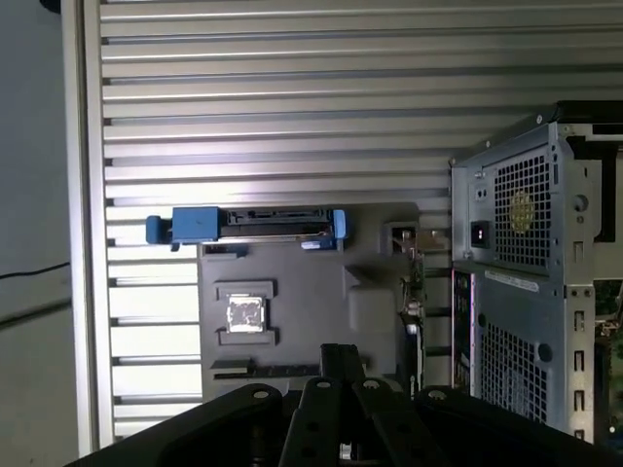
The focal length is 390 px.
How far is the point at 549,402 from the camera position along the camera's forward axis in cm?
22.2

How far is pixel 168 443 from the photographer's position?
0.271ft

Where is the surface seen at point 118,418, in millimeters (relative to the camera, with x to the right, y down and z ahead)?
(-195, 182, 382)

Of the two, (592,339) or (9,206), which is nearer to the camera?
(592,339)

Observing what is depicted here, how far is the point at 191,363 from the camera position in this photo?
38.1cm

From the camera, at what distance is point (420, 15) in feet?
1.236

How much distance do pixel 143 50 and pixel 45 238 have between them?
1102 millimetres

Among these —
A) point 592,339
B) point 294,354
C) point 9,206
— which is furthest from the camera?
point 9,206

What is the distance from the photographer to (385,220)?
0.373 meters

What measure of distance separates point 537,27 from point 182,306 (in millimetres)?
448

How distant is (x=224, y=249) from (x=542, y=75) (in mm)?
353

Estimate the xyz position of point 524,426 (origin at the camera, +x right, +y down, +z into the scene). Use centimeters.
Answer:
(5.0, 4.5, 9.0)

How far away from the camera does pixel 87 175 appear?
38.5cm

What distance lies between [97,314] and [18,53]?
129.2 centimetres

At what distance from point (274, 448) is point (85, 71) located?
1.380 feet

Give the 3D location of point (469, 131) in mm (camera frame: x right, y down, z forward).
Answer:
(156, -105, 378)

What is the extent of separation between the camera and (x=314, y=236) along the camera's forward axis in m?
0.228

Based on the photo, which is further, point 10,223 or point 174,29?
point 10,223

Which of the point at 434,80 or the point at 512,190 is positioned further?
the point at 434,80

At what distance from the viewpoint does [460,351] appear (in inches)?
13.85

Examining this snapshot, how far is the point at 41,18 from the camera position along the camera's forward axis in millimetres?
1223

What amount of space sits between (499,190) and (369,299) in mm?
155

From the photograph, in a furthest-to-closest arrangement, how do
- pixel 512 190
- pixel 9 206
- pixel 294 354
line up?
pixel 9 206
pixel 294 354
pixel 512 190
